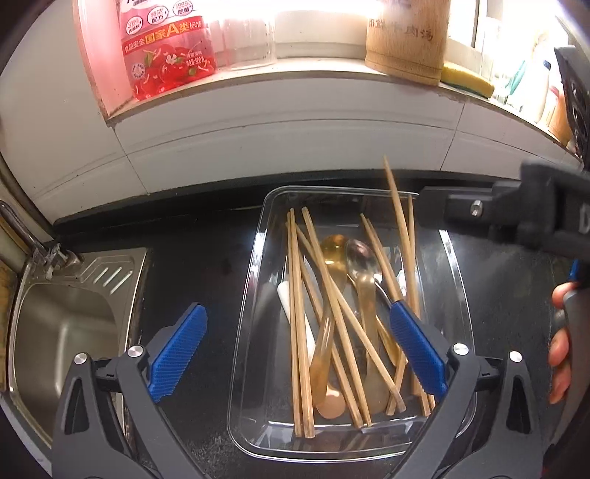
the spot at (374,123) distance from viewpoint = 231 millimetres
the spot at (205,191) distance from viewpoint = 279 millimetres
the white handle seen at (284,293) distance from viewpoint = 220 millimetres
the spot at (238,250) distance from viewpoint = 266 millimetres
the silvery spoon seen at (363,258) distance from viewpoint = 234 millimetres
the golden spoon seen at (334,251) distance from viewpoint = 237 millimetres
